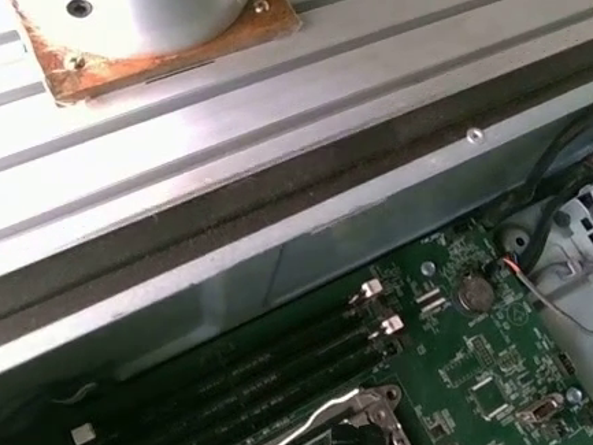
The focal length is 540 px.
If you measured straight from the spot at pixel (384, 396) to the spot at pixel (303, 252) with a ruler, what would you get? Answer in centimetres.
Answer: Roughly 9.8 cm.
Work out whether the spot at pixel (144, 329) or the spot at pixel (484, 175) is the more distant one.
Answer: The spot at pixel (484, 175) is more distant.
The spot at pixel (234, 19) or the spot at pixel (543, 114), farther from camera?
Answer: That would be the spot at pixel (234, 19).
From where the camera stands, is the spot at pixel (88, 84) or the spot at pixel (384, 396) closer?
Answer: The spot at pixel (384, 396), by the look of it.
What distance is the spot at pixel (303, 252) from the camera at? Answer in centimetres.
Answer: Looks like 20.9 cm.
